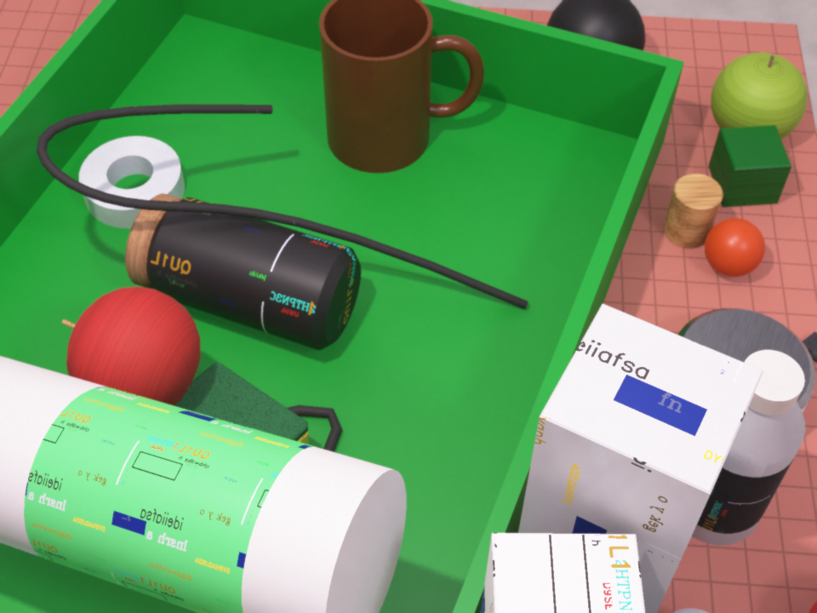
The real-world width of the cube at (750, 165) is close to 2 inches.
The span of the cylinder at (692, 210) along its longest direction is 2 inches.
The actual distance between the cylinder at (692, 210) and the cube at (750, 165) is close to 2 inches.
